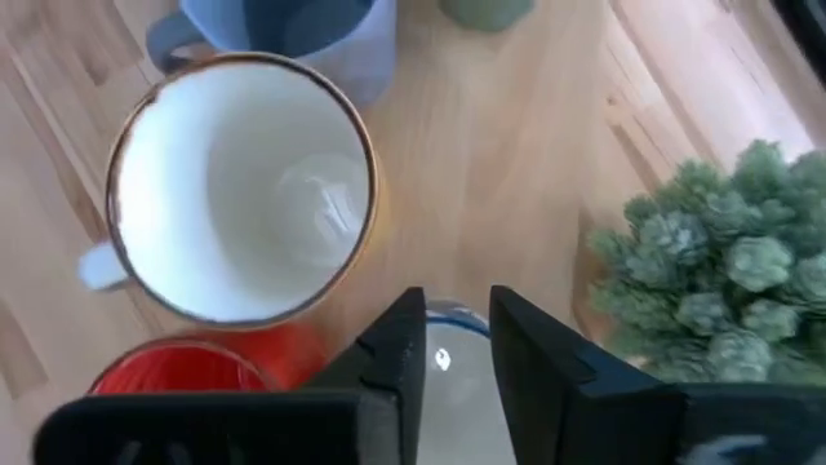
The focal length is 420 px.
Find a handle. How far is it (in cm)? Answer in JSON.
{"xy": [101, 271], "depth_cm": 15.7}
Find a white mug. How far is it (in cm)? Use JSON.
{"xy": [227, 163], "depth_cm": 15.1}
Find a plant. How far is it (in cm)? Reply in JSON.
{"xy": [713, 291], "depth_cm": 18.5}
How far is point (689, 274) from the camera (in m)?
0.19
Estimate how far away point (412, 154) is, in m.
0.26
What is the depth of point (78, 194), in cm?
30.7
